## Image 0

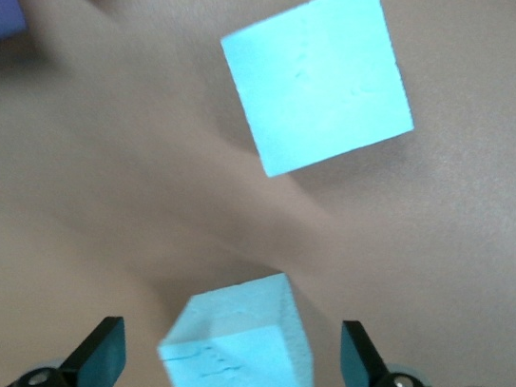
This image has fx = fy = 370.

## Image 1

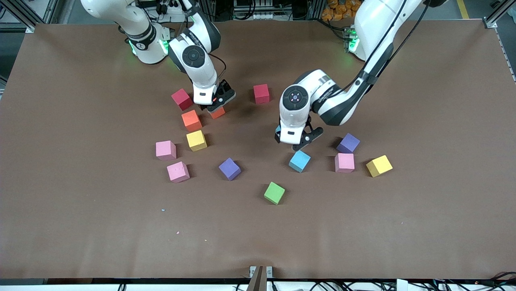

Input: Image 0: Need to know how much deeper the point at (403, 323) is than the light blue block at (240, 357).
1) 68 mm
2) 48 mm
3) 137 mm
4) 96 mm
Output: 2
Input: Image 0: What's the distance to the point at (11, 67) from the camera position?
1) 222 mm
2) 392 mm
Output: 1
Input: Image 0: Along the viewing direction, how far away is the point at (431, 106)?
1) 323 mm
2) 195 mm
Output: 2
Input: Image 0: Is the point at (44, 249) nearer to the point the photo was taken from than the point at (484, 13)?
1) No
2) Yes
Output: 1
